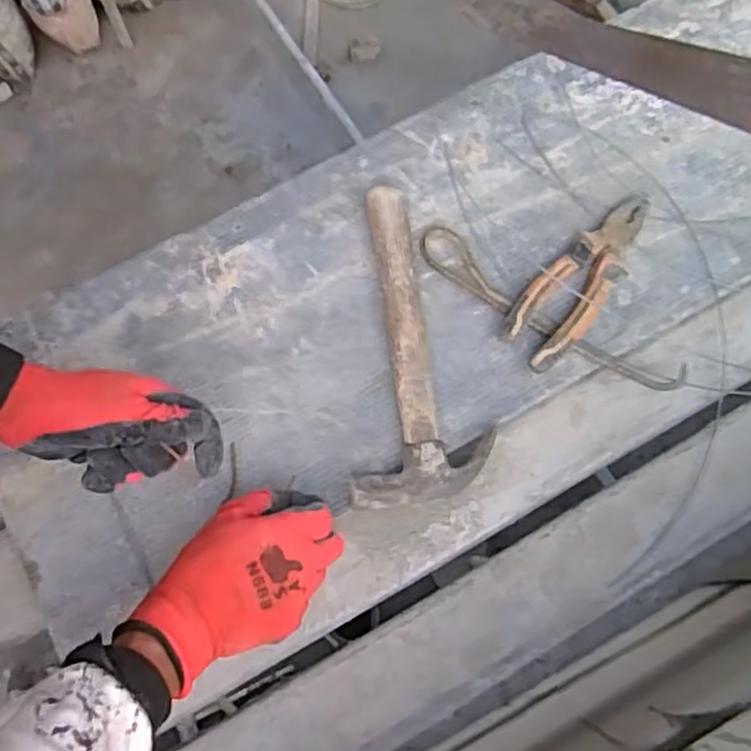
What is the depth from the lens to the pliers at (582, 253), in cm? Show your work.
Edges: (646, 199), (508, 339)
Actual size across the line of sight ≈ 16.8 cm
Size in the image = √((646 − 508)² + (339 − 199)²) = 197 px
Focal length ≈ 730 px
Depth = focal length × actual size ÷ size in the image = 730 × 16.8 ÷ 197 = 62.3 cm
